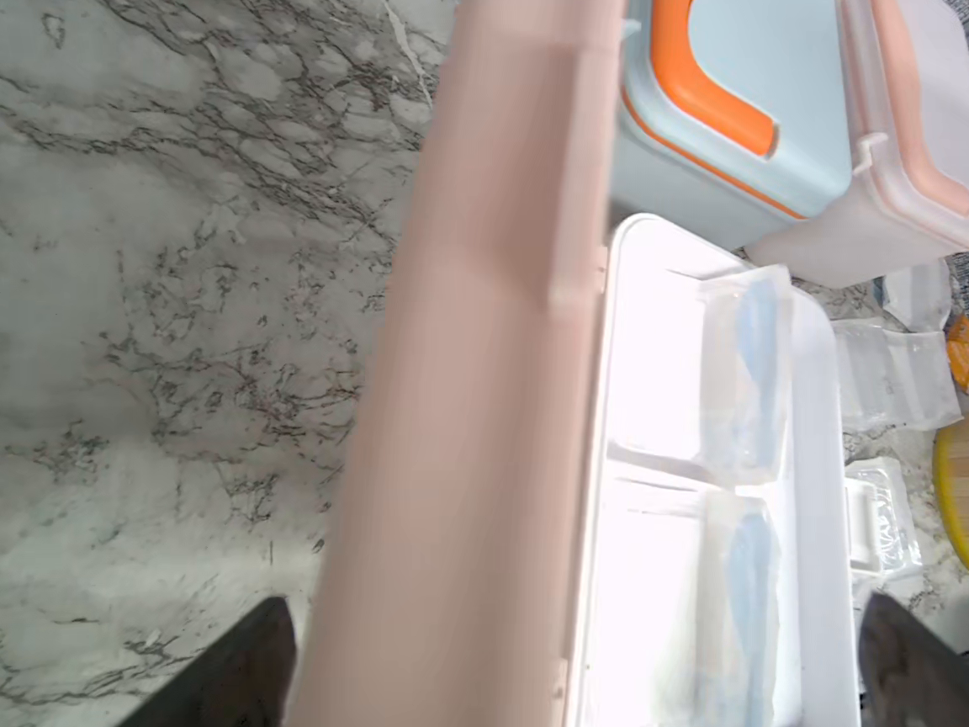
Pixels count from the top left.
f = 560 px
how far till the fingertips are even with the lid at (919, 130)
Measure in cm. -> 33.4 centimeters
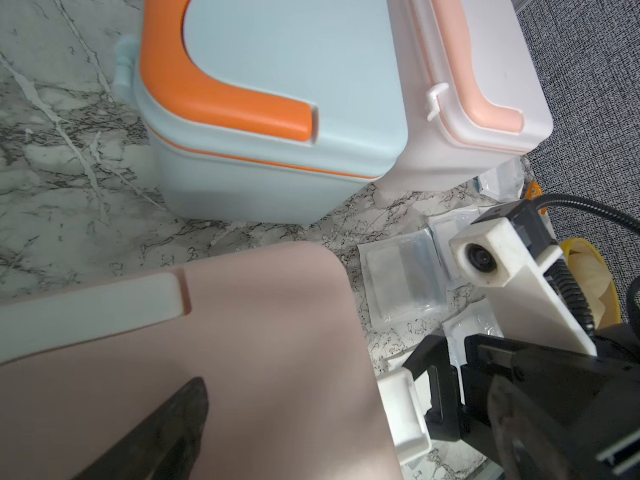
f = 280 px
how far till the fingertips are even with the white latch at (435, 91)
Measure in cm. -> 21.0 centimeters
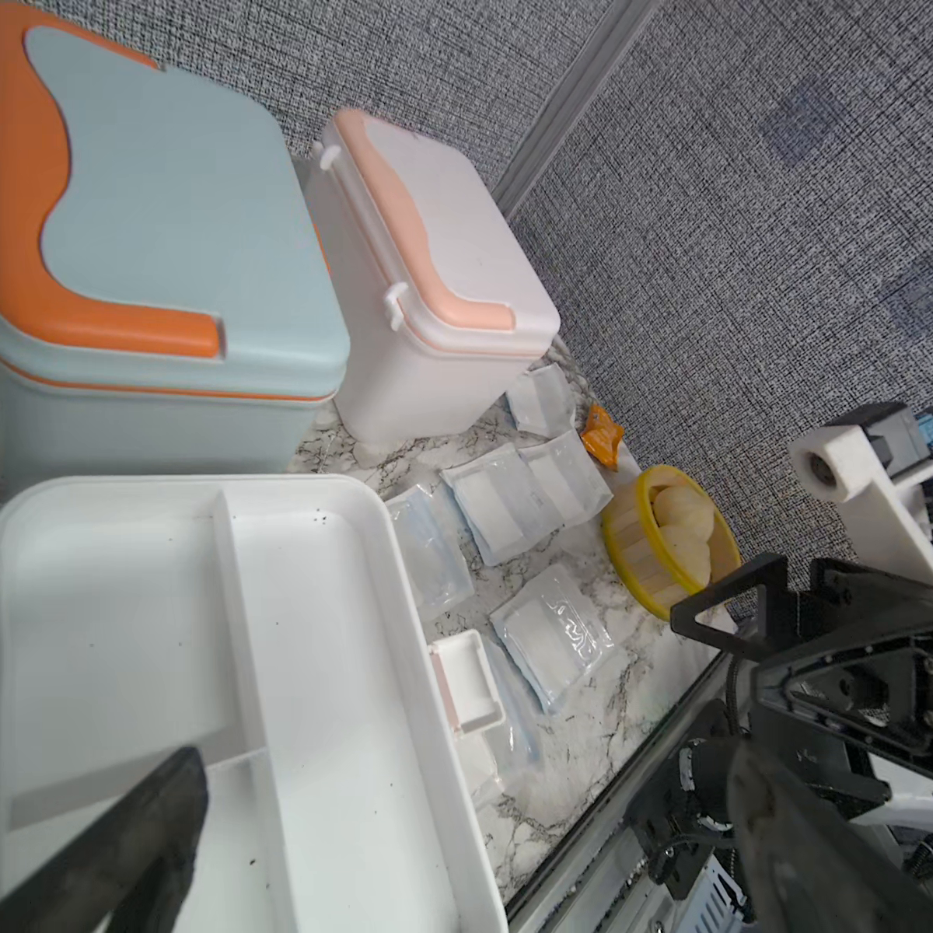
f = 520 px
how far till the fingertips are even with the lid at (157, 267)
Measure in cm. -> 18.3 centimeters
